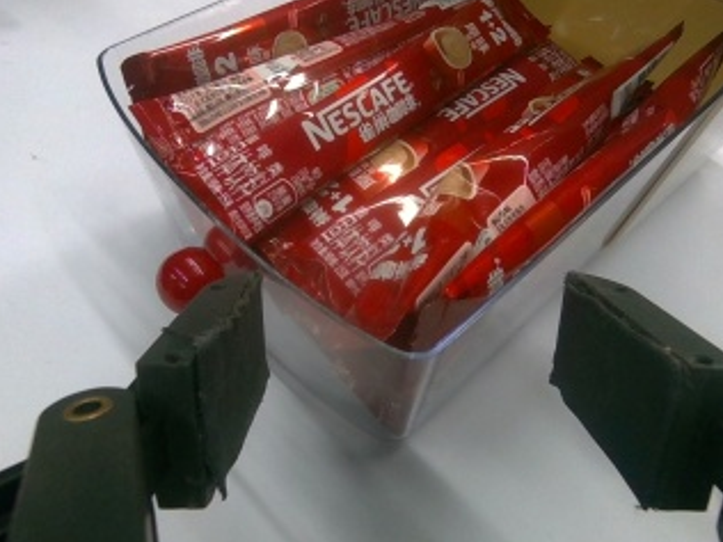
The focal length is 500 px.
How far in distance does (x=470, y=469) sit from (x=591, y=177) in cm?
8.2

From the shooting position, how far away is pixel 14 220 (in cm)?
16.6

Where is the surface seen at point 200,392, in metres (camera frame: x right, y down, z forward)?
(-0.022, 0.016, 0.067)

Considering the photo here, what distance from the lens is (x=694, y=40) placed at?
0.502 ft

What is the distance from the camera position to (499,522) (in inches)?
5.02

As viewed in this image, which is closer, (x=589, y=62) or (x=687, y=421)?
(x=687, y=421)

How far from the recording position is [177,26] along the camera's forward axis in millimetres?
139

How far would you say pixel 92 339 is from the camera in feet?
0.468

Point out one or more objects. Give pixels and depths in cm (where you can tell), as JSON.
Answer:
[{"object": "round red knob", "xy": [188, 275], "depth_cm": 11.7}, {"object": "clear plastic drawer", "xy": [225, 213]}]

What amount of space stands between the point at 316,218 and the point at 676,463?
0.097 metres

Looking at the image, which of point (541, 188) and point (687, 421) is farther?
point (541, 188)

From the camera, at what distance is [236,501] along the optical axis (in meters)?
0.121

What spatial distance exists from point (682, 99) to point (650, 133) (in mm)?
22

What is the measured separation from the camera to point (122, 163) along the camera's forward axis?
0.628 feet

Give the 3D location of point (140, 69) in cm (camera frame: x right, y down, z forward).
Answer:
(-5.9, -5.4, 13.3)

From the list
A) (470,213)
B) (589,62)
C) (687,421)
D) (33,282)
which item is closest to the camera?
(687,421)

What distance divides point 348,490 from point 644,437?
0.077 metres

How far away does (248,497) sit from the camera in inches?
4.81
